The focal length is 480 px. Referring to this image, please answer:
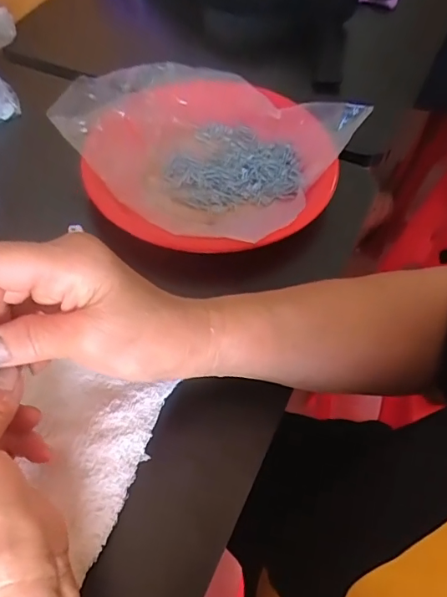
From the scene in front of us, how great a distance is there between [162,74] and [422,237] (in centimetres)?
97.5

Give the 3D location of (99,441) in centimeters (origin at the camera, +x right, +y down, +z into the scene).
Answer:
(-7.9, 9.1, 28.5)

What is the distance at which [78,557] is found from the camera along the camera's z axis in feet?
0.83

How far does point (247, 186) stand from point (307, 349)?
221 mm

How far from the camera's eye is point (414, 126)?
1170 millimetres

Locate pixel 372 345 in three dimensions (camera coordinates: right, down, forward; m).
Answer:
(0.096, 0.034, 0.322)

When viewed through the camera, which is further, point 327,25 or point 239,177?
point 327,25

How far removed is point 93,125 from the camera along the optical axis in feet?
1.48

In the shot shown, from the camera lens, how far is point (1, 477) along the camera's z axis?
0.625 feet

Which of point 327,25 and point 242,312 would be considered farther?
point 327,25

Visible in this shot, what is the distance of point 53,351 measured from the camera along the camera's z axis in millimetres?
230

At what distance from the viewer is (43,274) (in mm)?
219

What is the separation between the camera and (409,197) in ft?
4.31

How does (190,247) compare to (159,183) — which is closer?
(190,247)

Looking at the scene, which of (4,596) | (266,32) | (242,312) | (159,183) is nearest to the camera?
(4,596)

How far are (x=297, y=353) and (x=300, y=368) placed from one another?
0.01 m

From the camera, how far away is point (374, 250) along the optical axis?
1449 millimetres

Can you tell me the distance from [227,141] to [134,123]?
0.10 metres

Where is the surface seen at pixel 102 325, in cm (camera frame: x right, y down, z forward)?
(-5.8, 1.4, 22.1)

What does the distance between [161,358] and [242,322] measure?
0.06 m

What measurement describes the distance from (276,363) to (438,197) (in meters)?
1.06

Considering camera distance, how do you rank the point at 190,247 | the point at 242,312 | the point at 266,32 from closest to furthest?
the point at 242,312 < the point at 190,247 < the point at 266,32

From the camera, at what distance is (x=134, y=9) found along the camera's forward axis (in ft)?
2.37
